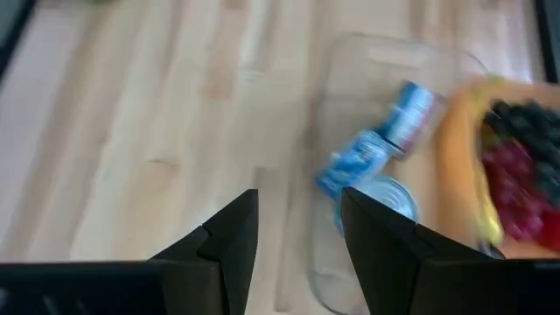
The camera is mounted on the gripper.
Tell me the sideways offset of the banana located at 455,166 relative to the end effector. I need it in inches.
Answer: 7.7 inches to the right.
What forward distance along the gripper's axis separates the fingertips from the banana located at 455,166, in inches?
Answer: ~8.3 inches.
